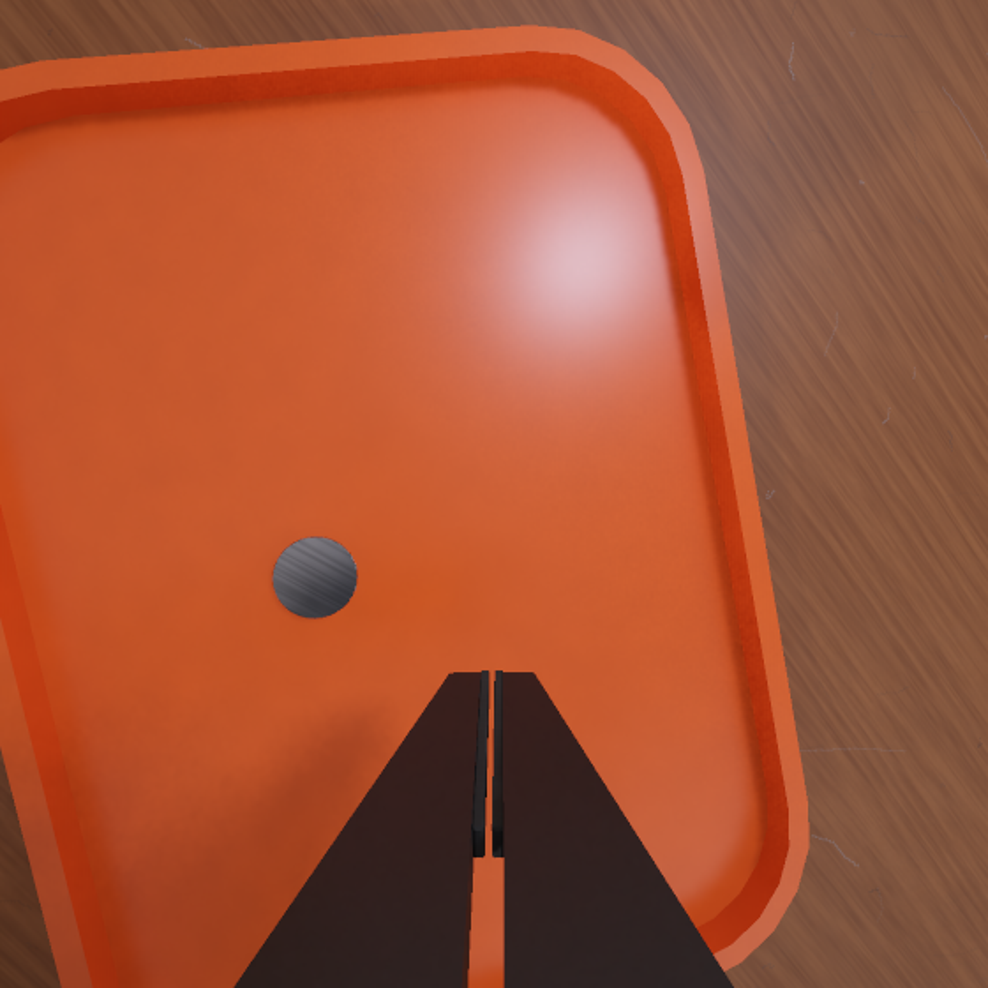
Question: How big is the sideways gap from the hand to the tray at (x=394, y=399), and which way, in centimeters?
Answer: Looks like 3.1cm left.

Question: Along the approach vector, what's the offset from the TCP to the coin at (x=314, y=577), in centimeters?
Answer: 5.9cm more.

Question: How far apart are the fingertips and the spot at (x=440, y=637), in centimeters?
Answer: Estimated at 7.0cm.

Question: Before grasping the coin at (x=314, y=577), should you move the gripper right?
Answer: no

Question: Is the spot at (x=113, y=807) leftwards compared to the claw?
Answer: yes

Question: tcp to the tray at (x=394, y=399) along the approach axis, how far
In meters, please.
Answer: 0.080m forward.

